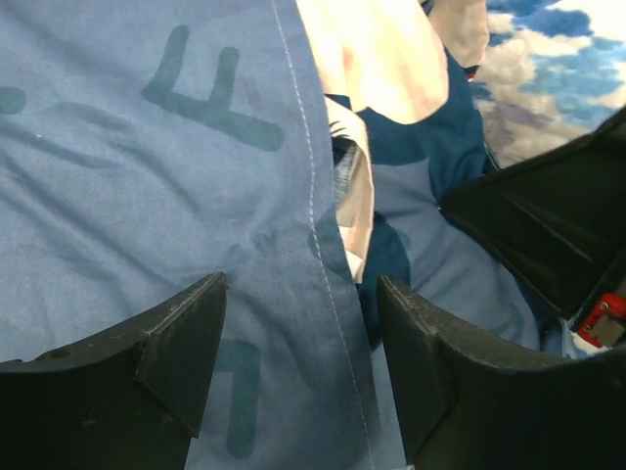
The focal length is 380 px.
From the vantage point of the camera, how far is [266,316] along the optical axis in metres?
0.143

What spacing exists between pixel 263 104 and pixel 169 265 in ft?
0.236

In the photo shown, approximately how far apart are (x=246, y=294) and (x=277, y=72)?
88mm

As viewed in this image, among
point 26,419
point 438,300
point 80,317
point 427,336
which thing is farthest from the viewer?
point 438,300

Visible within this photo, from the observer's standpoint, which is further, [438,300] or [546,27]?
[546,27]

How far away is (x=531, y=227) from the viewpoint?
0.507 feet

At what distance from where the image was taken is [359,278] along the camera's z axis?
0.152m

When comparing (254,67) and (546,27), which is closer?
(254,67)

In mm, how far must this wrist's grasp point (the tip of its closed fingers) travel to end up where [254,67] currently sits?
88

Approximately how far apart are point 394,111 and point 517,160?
7.28 inches

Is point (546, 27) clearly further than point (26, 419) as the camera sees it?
Yes

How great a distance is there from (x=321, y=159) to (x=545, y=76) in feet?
0.761

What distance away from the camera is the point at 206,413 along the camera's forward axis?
0.138m

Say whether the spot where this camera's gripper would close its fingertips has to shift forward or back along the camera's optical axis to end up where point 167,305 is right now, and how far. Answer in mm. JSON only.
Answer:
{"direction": "back", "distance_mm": 41}

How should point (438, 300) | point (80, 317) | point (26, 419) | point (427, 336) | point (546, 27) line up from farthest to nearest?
1. point (546, 27)
2. point (438, 300)
3. point (80, 317)
4. point (427, 336)
5. point (26, 419)

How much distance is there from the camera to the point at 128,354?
76mm

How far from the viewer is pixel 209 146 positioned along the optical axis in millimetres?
147

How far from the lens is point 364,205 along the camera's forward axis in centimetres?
15.2

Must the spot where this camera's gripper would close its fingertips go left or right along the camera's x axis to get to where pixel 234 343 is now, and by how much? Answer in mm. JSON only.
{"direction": "left", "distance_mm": 24}

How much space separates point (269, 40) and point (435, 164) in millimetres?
96

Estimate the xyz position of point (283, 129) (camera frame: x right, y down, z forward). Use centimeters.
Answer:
(-1.3, -4.3, 15.0)

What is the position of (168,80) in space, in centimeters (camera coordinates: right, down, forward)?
(-5.8, -6.3, 15.1)

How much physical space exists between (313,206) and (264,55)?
0.067 meters

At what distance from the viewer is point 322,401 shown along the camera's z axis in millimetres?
143

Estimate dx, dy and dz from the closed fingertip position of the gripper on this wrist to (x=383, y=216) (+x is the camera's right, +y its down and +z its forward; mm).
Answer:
(36, -27, 22)

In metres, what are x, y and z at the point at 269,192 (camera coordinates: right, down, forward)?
(-0.018, -0.018, 0.146)

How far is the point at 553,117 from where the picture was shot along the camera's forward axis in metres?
0.281
